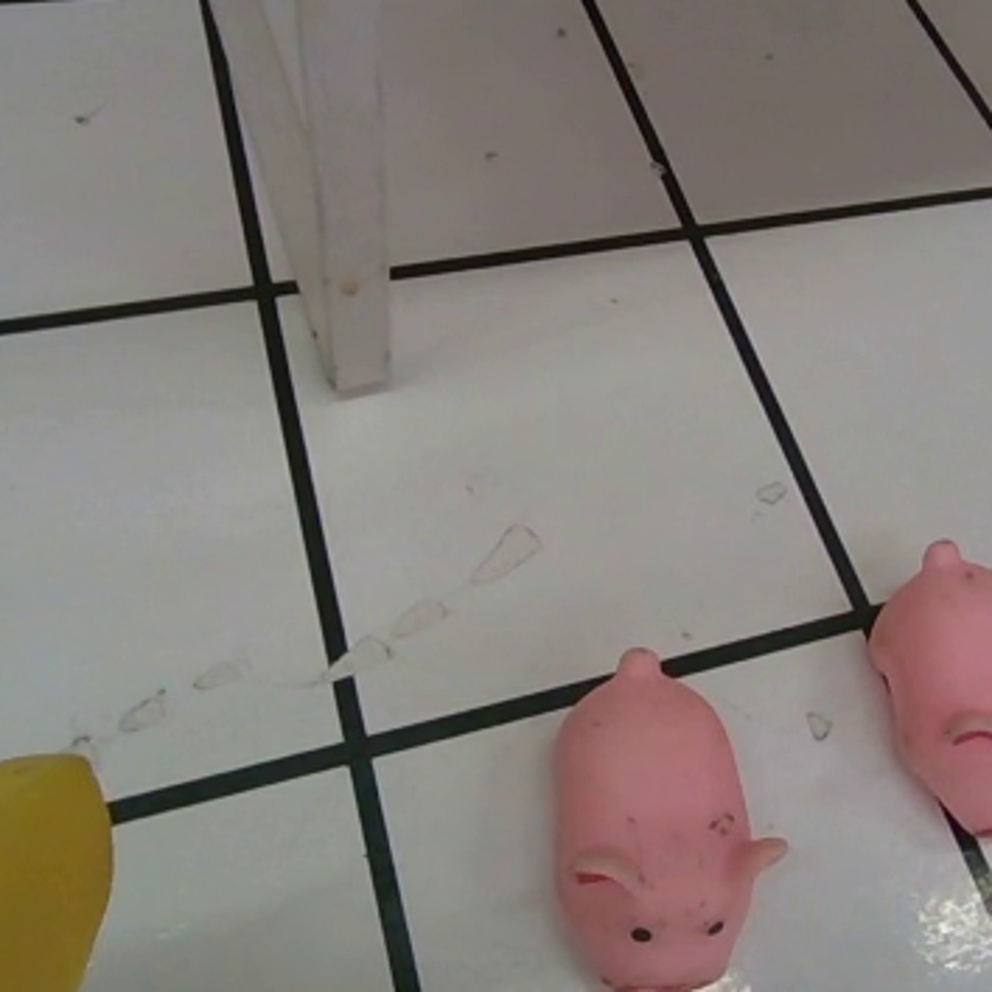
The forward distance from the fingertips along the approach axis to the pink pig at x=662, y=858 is 2 inches.
